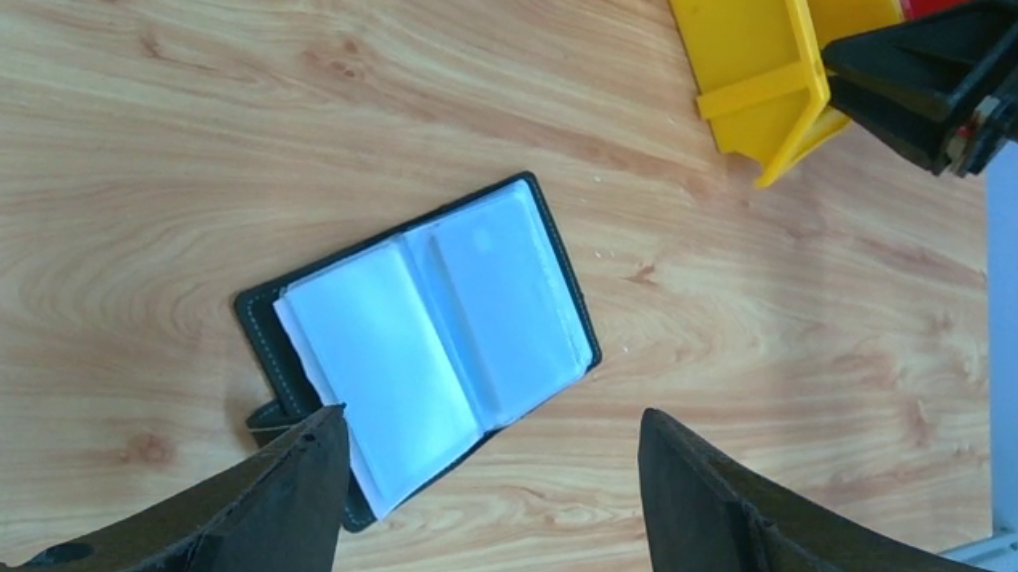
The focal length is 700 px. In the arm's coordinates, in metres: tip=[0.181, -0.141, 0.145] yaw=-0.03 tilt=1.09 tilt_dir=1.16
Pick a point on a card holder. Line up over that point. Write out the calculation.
Card holder: at (479, 256)
Where the gripper would land: (277, 406)
Gap right in the image ≈ 0.083 m
Gap up in the image ≈ 0.067 m
Image right, in the arm's axes = (cos(yaw), sin(yaw)) = (cos(-0.03), sin(-0.03)) = (1.000, -0.030)
Image up, in the arm's axes = (-sin(yaw), cos(yaw)) = (0.030, 1.000)
Move = gap right × image right + gap up × image up = 0.083 × (1.000, -0.030) + 0.067 × (0.030, 1.000) = (0.085, 0.065) m
Target = tip + move = (0.181, -0.141) + (0.085, 0.065) = (0.266, -0.076) m
Distance to move = √(0.085² + 0.065²) = 0.107 m
Lined up before moving (within 0.02 m)? 0.107 ≥ 0.02, so no
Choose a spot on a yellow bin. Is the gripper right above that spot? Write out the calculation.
Yellow bin: at (768, 2)
Where the gripper would land: (277, 406)
Gap right in the image ≈ 0.226 m
Gap up in the image ≈ 0.211 m
Image right, in the arm's axes = (cos(yaw), sin(yaw)) = (cos(-0.03), sin(-0.03)) = (1.000, -0.030)
Image up, in the arm's axes = (-sin(yaw), cos(yaw)) = (0.030, 1.000)
Move = gap right × image right + gap up × image up = 0.226 × (1.000, -0.030) + 0.211 × (0.030, 1.000) = (0.232, 0.204) m
Target = tip + move = (0.181, -0.141) + (0.232, 0.204) = (0.413, 0.063) m
Distance to move = √(0.232² + 0.204²) = 0.309 m
Lined up (within 0.02 m)? 0.309 ≥ 0.02, so no
